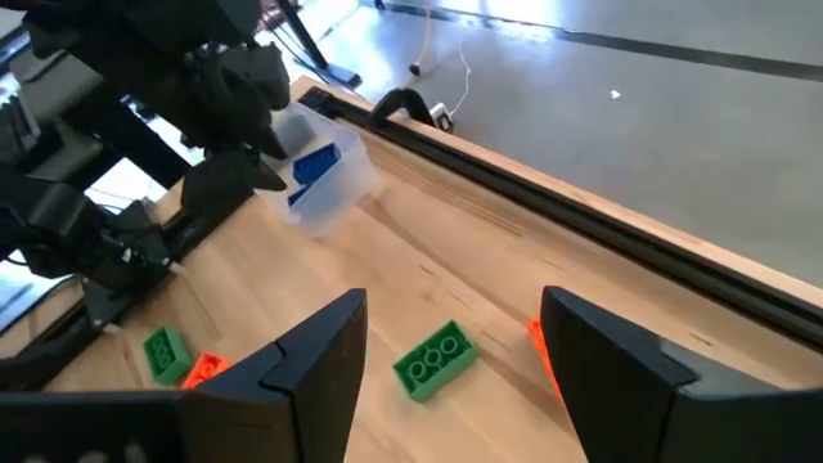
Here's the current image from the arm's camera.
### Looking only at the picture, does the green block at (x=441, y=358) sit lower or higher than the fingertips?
lower

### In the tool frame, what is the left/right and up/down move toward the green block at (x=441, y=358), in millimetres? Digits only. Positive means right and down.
7, 157

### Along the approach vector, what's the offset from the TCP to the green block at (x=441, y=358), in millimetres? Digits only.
182

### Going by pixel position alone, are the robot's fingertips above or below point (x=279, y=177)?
below

